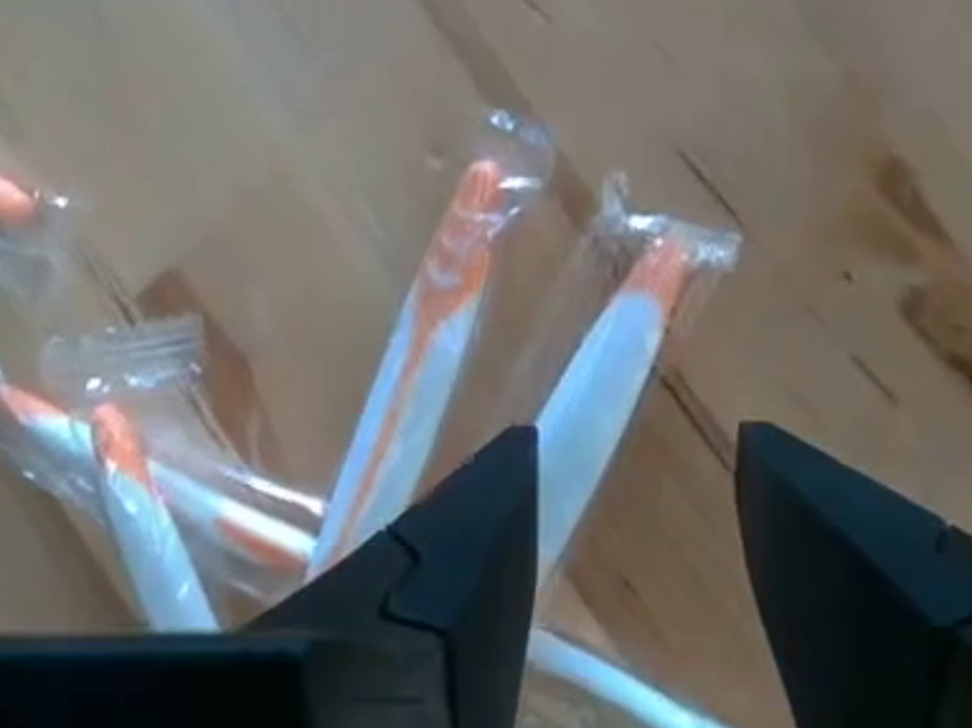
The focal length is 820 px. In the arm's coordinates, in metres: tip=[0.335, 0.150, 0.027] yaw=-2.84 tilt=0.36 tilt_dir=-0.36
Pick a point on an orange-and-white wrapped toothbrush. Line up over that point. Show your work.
Orange-and-white wrapped toothbrush: at (595, 386)
Going straight down, the gripper lands at: (689, 392)
Gap right in the image ~ -0.015 m
Gap up in the image ~ 0.002 m
Image right, in the arm's axes = (cos(yaw), sin(yaw)) = (cos(-2.84), sin(-2.84)) = (-0.955, -0.297)
Image up, in the arm's axes = (-sin(yaw), cos(yaw)) = (0.297, -0.955)
Move = gap right * image right + gap up * image up = -0.015 * (-0.955, -0.297) + 0.002 * (0.297, -0.955) = (0.015, 0.003) m
New position = tip + move = (0.335, 0.150) + (0.015, 0.003) = (0.350, 0.153) m
Distance to move = sqrt(0.015**2 + 0.003**2) = 0.015 m
Lined up to begin with (within 0.02 m)? 0.015 < 0.02, so yes
